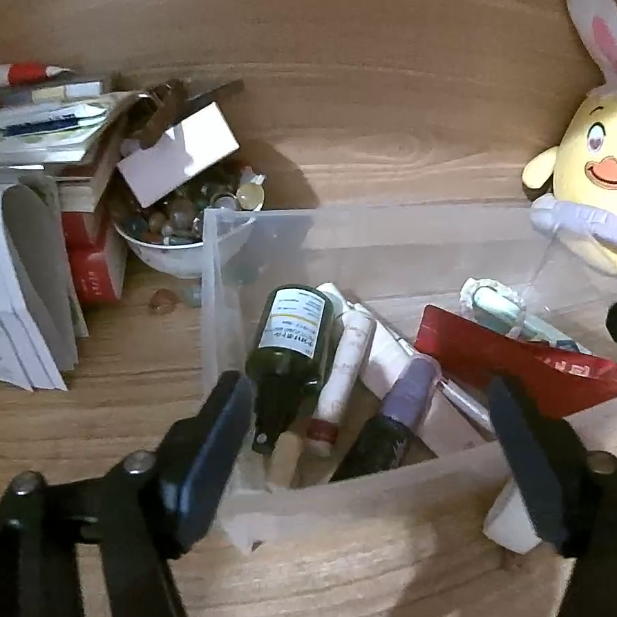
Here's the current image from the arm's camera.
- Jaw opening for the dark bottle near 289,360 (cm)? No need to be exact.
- around 4 cm
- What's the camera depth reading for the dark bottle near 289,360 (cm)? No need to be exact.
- around 20 cm
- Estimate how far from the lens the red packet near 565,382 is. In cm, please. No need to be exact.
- around 21 cm
